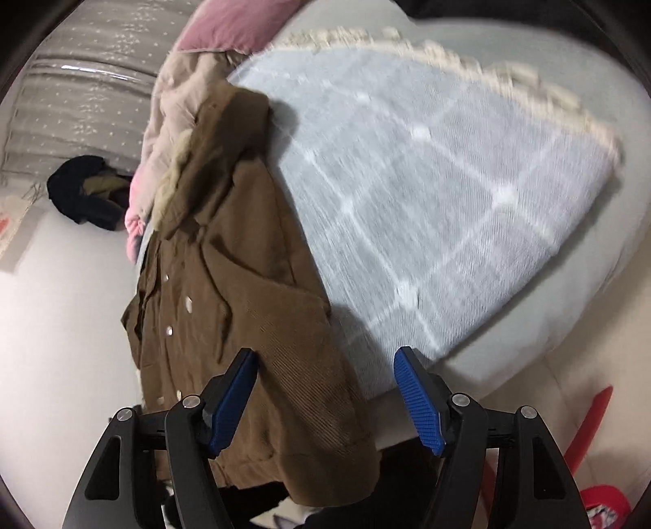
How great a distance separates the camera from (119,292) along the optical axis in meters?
1.553

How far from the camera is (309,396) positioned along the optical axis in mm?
116

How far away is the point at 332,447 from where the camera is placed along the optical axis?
0.346 ft

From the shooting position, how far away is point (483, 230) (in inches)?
3.82

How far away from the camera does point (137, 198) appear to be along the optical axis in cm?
89.1

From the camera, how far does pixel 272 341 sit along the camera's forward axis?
0.434ft

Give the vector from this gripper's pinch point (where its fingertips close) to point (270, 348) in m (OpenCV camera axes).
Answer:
(-0.032, -0.002, 0.001)

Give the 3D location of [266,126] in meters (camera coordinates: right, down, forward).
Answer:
(-0.073, -0.194, 0.256)

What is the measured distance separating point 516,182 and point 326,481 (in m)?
0.171

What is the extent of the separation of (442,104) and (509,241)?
0.097 meters

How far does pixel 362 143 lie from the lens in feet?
0.502

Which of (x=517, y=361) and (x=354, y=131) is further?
(x=354, y=131)

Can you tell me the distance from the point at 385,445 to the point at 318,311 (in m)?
0.092

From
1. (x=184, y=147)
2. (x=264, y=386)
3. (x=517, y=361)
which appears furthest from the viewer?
(x=184, y=147)

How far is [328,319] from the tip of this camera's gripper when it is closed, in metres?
0.028

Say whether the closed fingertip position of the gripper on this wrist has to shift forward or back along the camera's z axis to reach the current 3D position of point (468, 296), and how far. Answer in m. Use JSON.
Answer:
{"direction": "back", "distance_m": 0.029}

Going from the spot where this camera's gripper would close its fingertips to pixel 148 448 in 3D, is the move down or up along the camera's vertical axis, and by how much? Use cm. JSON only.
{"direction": "down", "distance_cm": 2.1}

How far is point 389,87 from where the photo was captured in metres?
0.142

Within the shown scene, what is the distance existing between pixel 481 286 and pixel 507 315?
19 millimetres

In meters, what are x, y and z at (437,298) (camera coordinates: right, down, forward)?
(0.052, 0.006, 0.110)

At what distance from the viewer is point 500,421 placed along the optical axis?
0.063 m

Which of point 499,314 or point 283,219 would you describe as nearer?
point 499,314

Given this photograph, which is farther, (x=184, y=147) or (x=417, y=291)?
(x=184, y=147)

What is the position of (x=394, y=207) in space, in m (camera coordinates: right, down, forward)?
(0.037, -0.043, 0.132)

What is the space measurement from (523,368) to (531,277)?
0.043m

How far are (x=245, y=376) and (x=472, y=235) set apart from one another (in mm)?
123

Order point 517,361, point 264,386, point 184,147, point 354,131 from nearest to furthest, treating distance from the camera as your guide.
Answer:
1. point 517,361
2. point 264,386
3. point 354,131
4. point 184,147
